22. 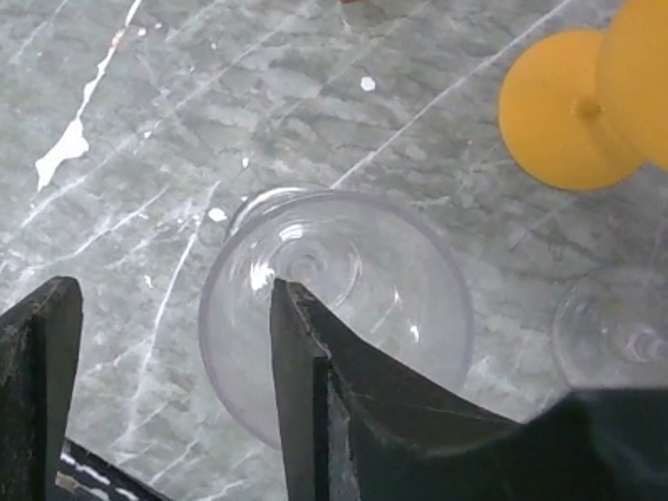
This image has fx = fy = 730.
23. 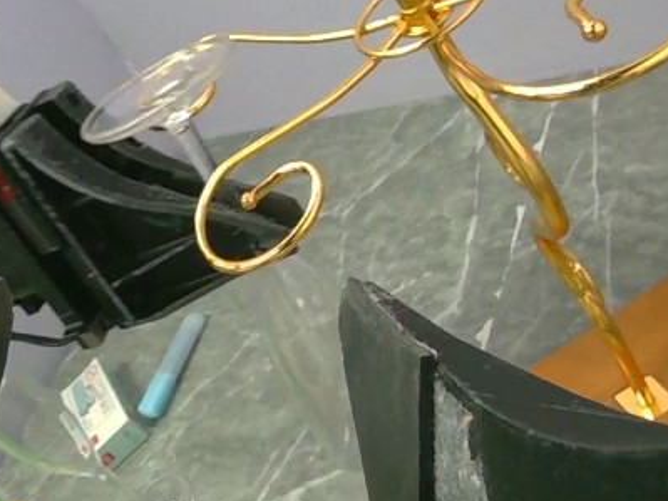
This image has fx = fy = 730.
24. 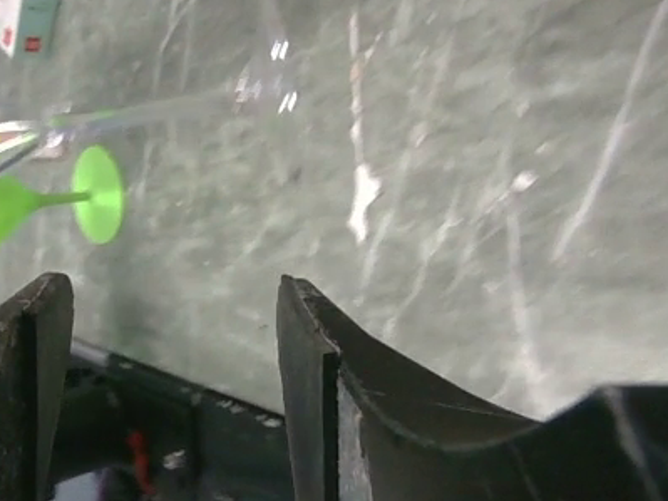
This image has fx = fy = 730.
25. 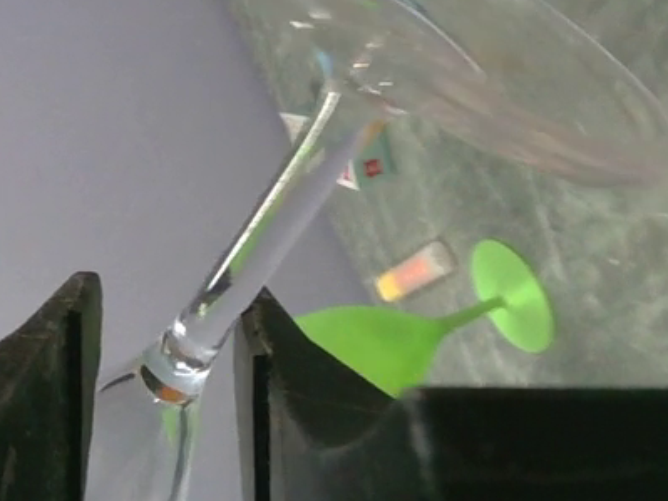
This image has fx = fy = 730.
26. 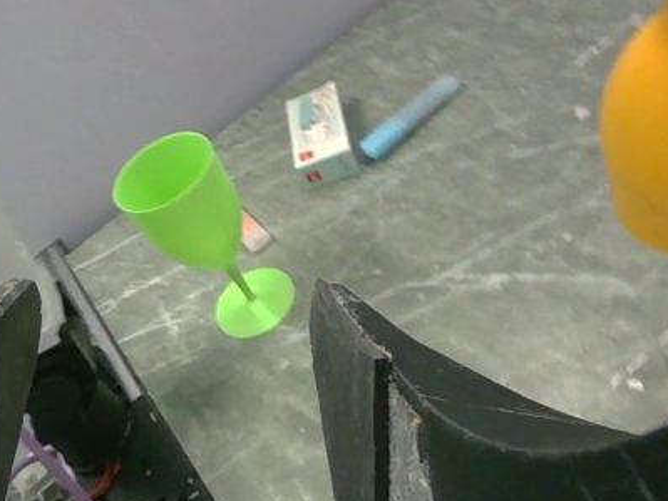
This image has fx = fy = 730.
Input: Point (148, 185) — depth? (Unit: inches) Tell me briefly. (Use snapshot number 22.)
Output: The depth is 13.5 inches.
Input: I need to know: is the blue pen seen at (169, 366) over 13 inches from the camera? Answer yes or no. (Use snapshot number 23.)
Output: Yes
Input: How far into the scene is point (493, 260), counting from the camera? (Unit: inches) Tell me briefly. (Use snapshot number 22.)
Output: The camera is 14.2 inches from point (493, 260).
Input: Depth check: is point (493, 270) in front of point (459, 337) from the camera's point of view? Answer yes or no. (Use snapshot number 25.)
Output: Yes
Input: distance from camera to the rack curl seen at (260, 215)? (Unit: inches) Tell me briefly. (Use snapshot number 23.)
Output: Its depth is about 11.8 inches.
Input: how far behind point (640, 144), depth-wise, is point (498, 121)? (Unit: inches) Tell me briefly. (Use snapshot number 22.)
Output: It's 4.4 inches farther away.
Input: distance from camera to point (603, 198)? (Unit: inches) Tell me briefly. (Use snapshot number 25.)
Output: 14.5 inches, roughly.
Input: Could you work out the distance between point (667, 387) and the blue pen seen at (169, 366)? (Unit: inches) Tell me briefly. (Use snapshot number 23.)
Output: That's roughly 17.0 inches.
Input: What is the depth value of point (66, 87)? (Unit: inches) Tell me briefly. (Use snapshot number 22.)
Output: Roughly 13.3 inches.
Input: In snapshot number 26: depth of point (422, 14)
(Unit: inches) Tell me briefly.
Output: Depth: 33.2 inches.
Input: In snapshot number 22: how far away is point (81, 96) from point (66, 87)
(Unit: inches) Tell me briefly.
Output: I get 0.3 inches.
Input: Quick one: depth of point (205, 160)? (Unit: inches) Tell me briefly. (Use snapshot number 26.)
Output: Somewhere near 21.0 inches.
